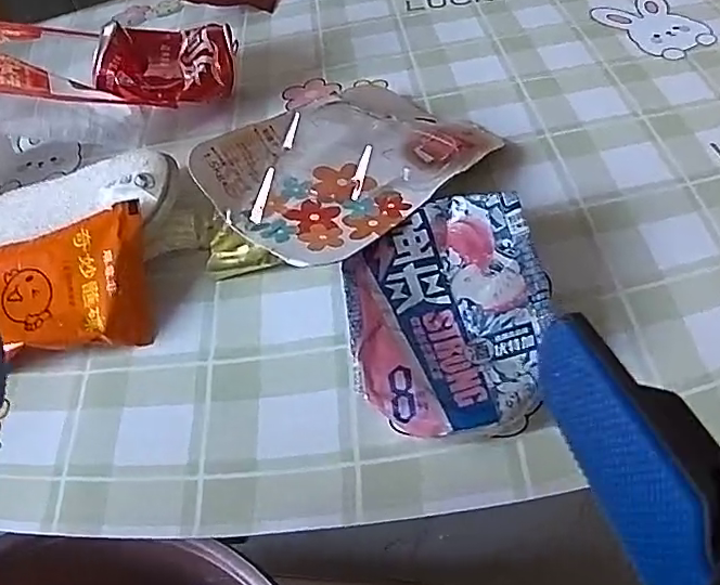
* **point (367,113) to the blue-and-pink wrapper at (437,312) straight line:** 15.2 cm
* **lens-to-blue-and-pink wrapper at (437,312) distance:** 29.4 cm
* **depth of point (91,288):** 32.6 cm
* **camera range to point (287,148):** 36.2 cm
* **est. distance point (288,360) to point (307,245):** 5.5 cm
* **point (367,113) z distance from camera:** 38.8 cm
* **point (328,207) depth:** 32.8 cm
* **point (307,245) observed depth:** 30.6 cm
